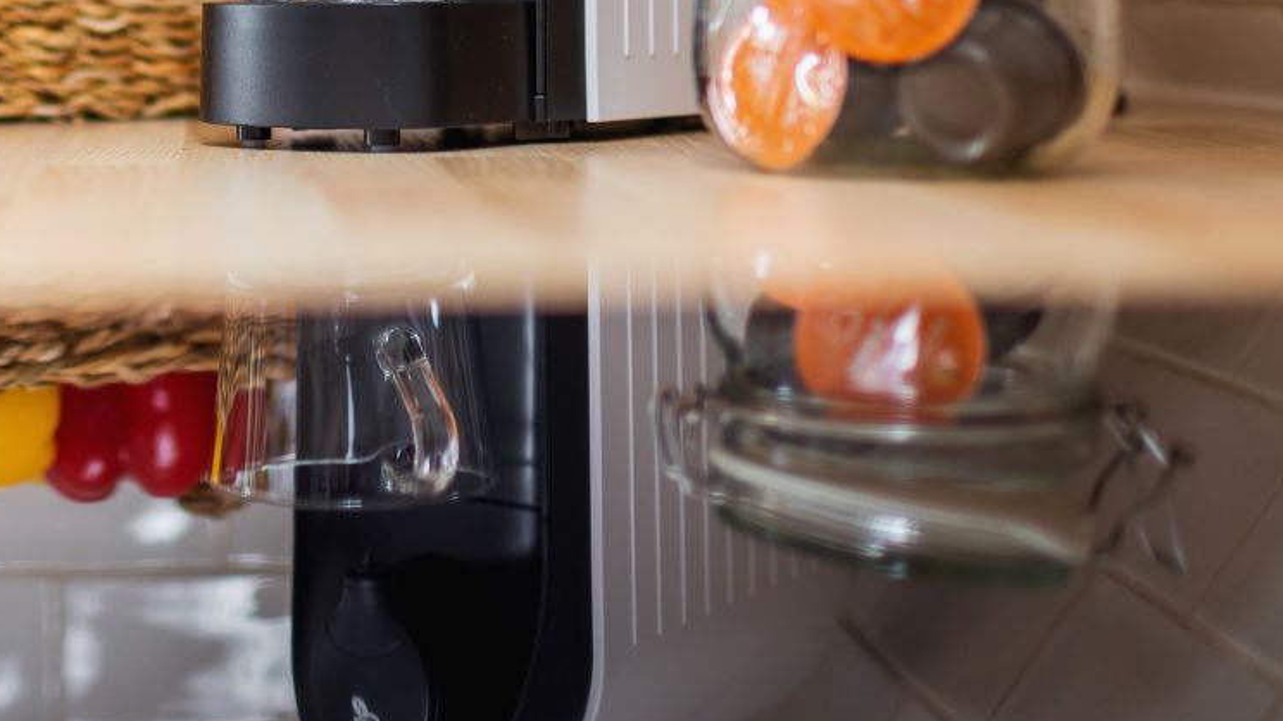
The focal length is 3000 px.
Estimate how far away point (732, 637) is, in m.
0.501
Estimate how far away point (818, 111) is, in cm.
86.2
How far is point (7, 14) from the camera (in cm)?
113.9
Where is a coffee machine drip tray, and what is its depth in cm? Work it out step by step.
Position in the image: (368, 64)
Edges: (202, 68), (530, 64)
Apparent size = √((530 − 202)² + (68 − 64)²) = 328 px
True size ≈ 10.7 cm
Depth = focal length × true size ÷ apparent size = 3000 × 10.7 ÷ 328 = 97.9 cm
